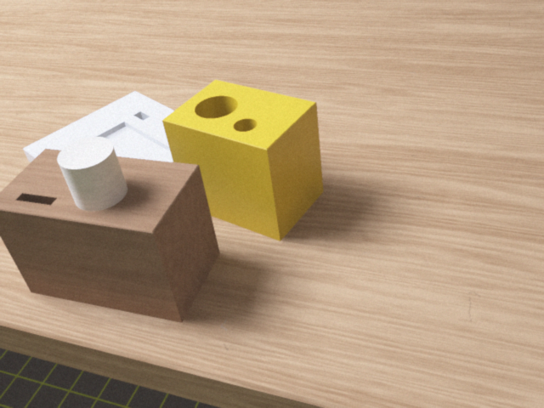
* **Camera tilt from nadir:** 51°
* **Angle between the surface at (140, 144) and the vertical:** 90°
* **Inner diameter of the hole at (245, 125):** 0.014 m
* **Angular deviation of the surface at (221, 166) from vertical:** 0°
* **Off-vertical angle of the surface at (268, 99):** 90°
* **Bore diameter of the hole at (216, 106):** 0.027 m
